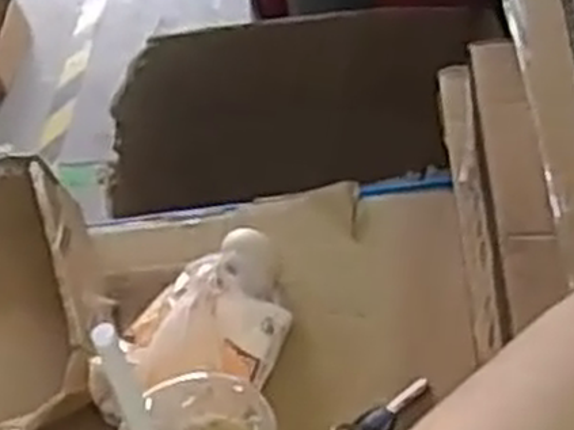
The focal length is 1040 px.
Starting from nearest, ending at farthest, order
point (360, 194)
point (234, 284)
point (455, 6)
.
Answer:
point (234, 284) → point (360, 194) → point (455, 6)

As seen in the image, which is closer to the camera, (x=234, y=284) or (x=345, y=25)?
(x=234, y=284)

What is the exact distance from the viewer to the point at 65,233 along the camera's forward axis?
812 mm

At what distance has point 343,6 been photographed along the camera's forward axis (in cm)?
114.6

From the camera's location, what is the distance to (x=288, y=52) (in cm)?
115.7

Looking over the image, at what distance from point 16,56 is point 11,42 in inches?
0.96

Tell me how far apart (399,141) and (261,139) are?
155 millimetres

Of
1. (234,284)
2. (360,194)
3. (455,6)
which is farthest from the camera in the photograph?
(455,6)

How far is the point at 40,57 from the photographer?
71.93 inches

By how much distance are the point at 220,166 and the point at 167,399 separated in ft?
1.831

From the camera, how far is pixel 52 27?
6.076ft

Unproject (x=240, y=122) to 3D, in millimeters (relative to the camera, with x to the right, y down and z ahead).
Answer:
(-50, -103, 1163)

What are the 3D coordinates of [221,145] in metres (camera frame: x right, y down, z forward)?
(-0.071, -0.078, 1.165)

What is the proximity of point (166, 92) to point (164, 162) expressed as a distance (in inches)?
2.99

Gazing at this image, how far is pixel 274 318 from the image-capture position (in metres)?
0.772

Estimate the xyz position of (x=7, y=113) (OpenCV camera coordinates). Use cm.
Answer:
(-46.1, -17.2, 178.4)

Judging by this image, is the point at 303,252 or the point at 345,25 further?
the point at 345,25

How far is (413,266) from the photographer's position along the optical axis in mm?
805

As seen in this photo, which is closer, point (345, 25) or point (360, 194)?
point (360, 194)

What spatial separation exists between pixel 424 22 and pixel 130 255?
0.448m

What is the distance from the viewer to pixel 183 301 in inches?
28.80

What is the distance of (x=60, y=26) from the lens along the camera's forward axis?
1851 millimetres

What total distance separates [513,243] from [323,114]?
0.617 metres
